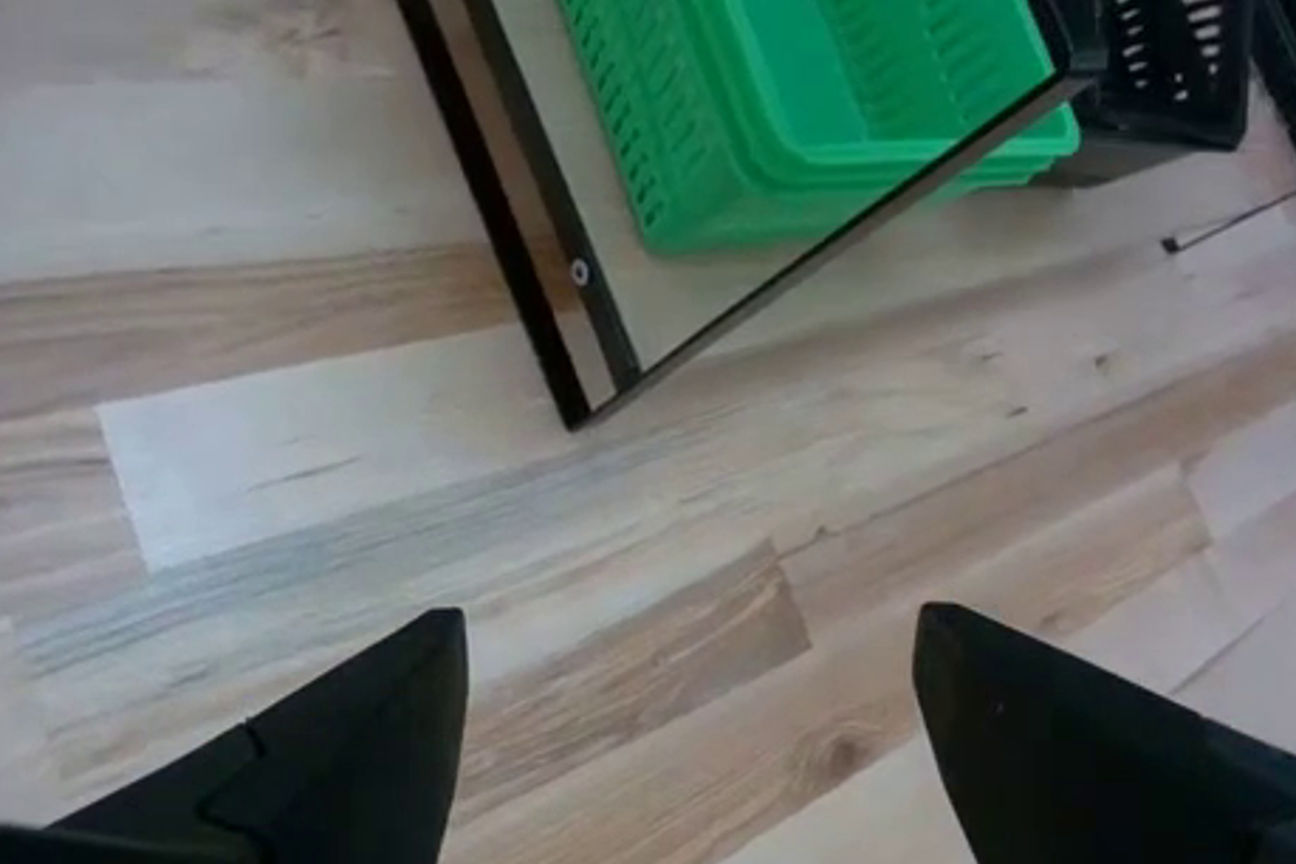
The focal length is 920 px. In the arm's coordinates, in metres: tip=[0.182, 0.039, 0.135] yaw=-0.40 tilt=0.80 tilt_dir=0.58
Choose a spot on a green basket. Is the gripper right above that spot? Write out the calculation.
Green basket: pixel (825, 88)
Where the gripper would land: (356, 709)
Offset right in the image ≈ 0.119 m
Offset up in the image ≈ 0.196 m
Image right, in the arm's axes = (cos(yaw), sin(yaw)) = (cos(-0.40), sin(-0.40)) = (0.921, -0.389)
Image up, in the arm's axes = (-sin(yaw), cos(yaw)) = (0.389, 0.921)
Move = offset right * image right + offset up * image up = 0.119 * (0.921, -0.389) + 0.196 * (0.389, 0.921) = (0.186, 0.134) m
Goal = tip + move = (0.182, 0.039) + (0.186, 0.134) = (0.368, 0.173) m
Length of the move = sqrt(0.186^2 + 0.134^2) = 0.229 m
Lined up (within 0.02 m)? 0.229 >= 0.02, so no
